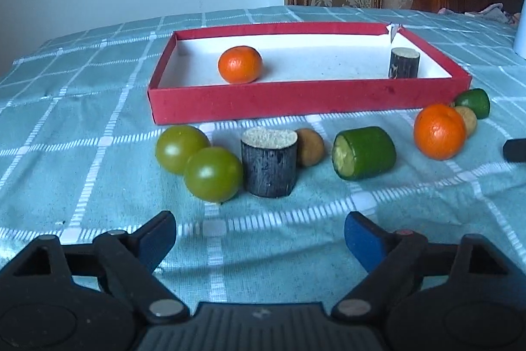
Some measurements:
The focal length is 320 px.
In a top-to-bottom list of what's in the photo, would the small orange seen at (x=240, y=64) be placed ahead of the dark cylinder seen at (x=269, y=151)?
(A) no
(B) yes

(B) yes

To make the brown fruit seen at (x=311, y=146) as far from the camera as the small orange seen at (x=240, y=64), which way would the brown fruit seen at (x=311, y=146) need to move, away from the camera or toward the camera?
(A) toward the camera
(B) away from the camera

(B) away from the camera

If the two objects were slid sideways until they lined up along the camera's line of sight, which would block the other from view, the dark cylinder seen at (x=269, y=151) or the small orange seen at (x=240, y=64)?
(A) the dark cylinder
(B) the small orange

(A) the dark cylinder

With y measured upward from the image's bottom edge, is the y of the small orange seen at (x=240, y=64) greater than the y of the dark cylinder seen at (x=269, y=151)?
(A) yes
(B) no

(A) yes

